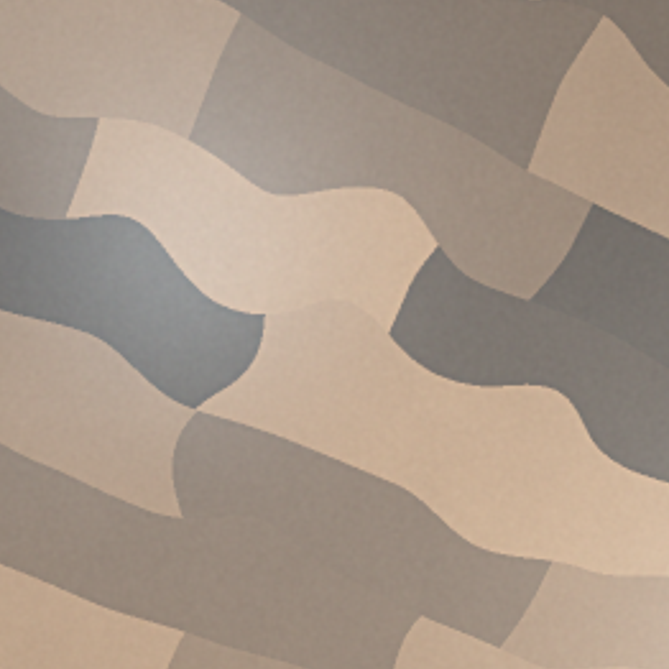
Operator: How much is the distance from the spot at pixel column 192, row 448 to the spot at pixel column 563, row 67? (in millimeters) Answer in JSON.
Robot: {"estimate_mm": 135}
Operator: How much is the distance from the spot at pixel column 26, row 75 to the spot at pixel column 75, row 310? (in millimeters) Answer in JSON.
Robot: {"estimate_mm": 58}
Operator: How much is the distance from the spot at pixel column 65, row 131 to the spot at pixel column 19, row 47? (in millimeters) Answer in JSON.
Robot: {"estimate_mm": 22}
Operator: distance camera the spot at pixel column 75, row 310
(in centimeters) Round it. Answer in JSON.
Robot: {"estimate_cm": 26}
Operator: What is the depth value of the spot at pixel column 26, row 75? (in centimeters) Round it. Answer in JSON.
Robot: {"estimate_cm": 25}
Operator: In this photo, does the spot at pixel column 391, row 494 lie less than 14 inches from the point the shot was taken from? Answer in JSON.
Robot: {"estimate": true}
